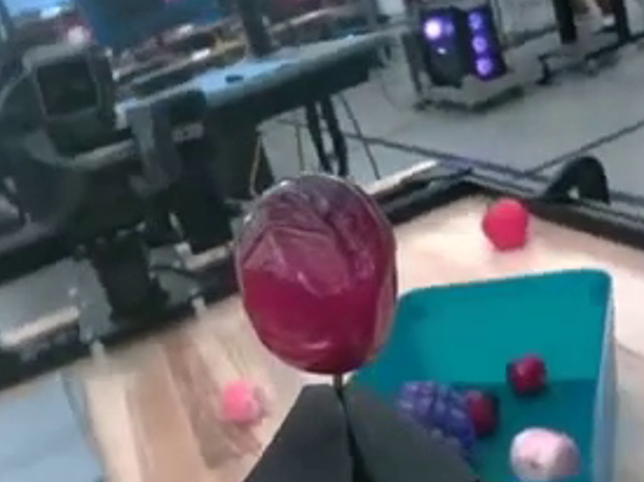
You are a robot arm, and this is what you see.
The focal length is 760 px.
> Which of the surface at x=279, y=90 and the surface at x=523, y=441 is the camera farther from?
Of the two, the surface at x=279, y=90 and the surface at x=523, y=441, the farther is the surface at x=279, y=90.
> Which of the surface at x=80, y=204 and the surface at x=467, y=76 is the camera farther from?
Of the two, the surface at x=80, y=204 and the surface at x=467, y=76, the farther is the surface at x=467, y=76.
> Which of the surface at x=94, y=71 and the surface at x=511, y=448 is the camera farther from?
Of the two, the surface at x=94, y=71 and the surface at x=511, y=448, the farther is the surface at x=94, y=71.
> How far apart are the surface at x=279, y=90 and the surface at x=511, y=448 in real space, point to point?
Straight-line distance, the surface at x=279, y=90 to the surface at x=511, y=448: 89.3 centimetres.
